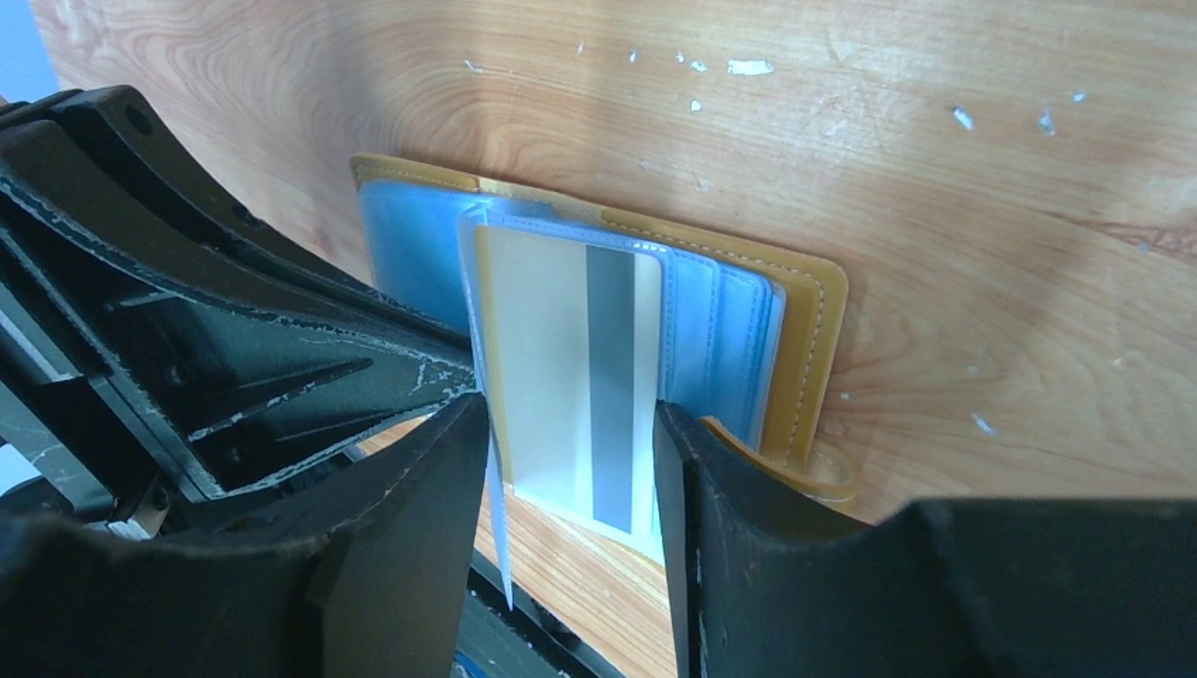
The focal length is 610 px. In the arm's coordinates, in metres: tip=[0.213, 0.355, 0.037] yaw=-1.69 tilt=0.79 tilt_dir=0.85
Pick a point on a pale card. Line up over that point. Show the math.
Pale card: pixel (566, 325)
Going straight down, the gripper lands at: (599, 389)
Offset right in the picture ~ -0.009 m
Offset up in the picture ~ 0.017 m
Picture right, in the arm's axes = (cos(yaw), sin(yaw)) = (cos(-1.69), sin(-1.69)) = (-0.119, -0.993)
Picture up, in the arm's axes = (-sin(yaw), cos(yaw)) = (0.993, -0.119)
Move = offset right * picture right + offset up * picture up = -0.009 * (-0.119, -0.993) + 0.017 * (0.993, -0.119) = (0.018, 0.007) m
Goal = tip + move = (0.213, 0.355) + (0.018, 0.007) = (0.231, 0.362) m
Length of the move = sqrt(0.018**2 + 0.007**2) = 0.019 m
Lined up to begin with (within 0.02 m)? 0.019 < 0.02, so yes
